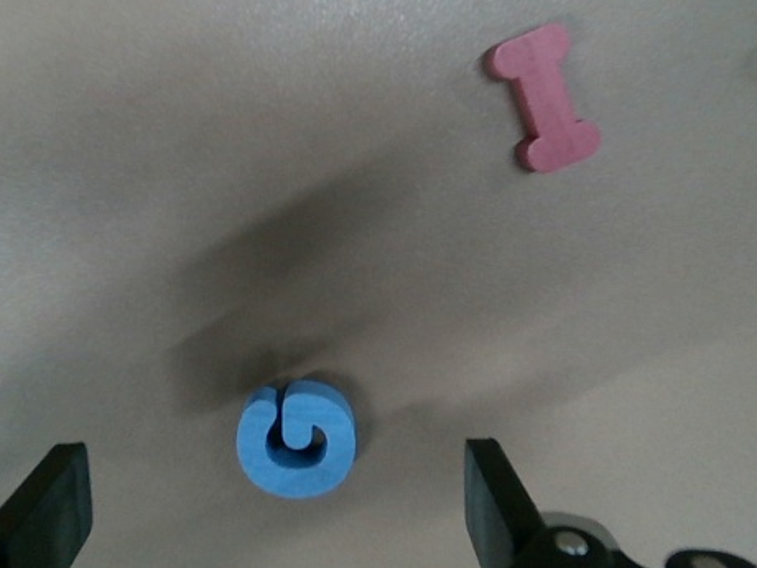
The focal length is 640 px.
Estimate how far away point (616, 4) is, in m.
0.146
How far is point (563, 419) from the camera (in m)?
0.172
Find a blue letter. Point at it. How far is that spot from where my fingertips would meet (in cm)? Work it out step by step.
Where the fingertips would meet: at (279, 450), depth ≈ 16.4 cm
Blue letter: at (297, 438), depth ≈ 17.0 cm
Ahead = object depth − fingertip depth = 17.0 − 16.4 = 0.6 cm
Right of the fingertips ≈ 0.4 cm
Down from the fingertips ≈ -0.1 cm
Total distance = √(ahead² + right² + down²) = √(0.6² + 0.4² + (-0.1)²) = 0.7 cm
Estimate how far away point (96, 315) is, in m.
0.167
